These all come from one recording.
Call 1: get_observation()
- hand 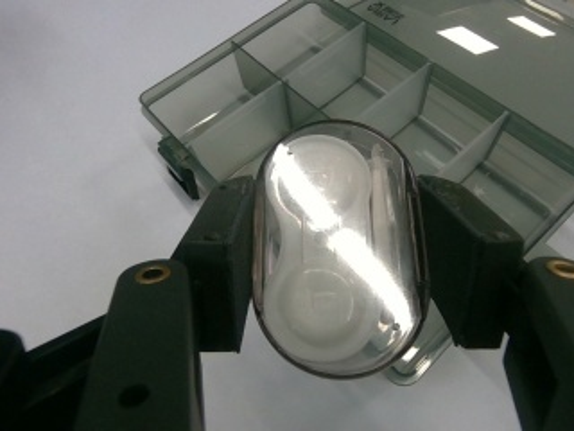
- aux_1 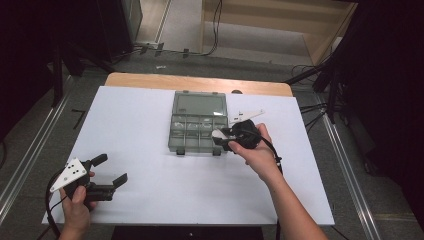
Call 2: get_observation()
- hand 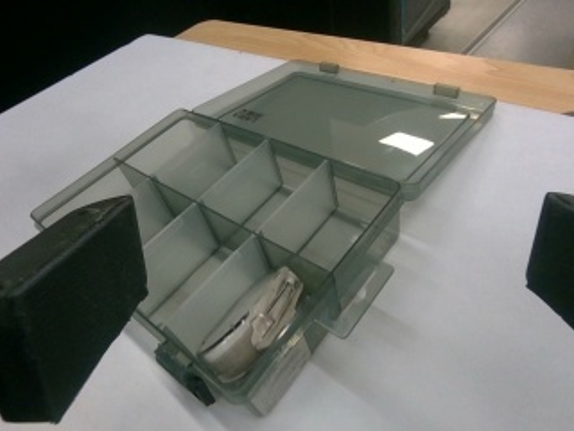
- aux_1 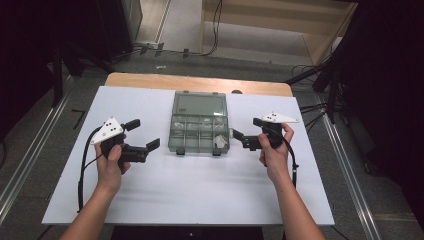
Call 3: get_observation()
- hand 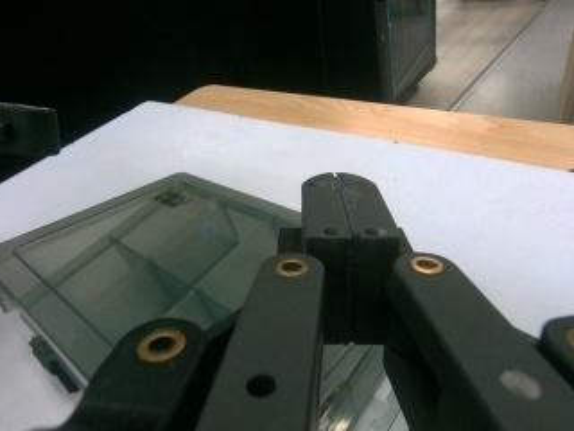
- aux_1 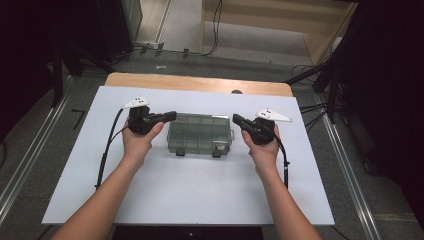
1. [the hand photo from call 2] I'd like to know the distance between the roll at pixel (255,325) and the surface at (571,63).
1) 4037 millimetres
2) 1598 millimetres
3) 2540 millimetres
2)
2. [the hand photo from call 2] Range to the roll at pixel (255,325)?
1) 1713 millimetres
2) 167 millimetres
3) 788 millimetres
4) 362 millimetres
2)
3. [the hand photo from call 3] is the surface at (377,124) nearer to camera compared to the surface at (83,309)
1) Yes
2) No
2)
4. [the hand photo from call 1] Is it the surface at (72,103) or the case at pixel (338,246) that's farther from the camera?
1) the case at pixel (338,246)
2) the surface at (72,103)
2)
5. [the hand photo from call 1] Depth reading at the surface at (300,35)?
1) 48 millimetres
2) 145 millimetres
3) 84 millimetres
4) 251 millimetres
4)
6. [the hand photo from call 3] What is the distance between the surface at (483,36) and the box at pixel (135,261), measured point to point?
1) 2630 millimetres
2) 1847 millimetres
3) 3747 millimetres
1)
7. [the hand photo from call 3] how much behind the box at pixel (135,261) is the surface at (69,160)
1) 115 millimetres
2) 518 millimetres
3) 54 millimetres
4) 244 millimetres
4)
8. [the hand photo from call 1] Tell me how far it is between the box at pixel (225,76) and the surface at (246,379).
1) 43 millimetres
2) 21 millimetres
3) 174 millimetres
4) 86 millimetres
3)
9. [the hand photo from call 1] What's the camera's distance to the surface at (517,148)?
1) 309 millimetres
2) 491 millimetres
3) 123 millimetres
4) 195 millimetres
4)
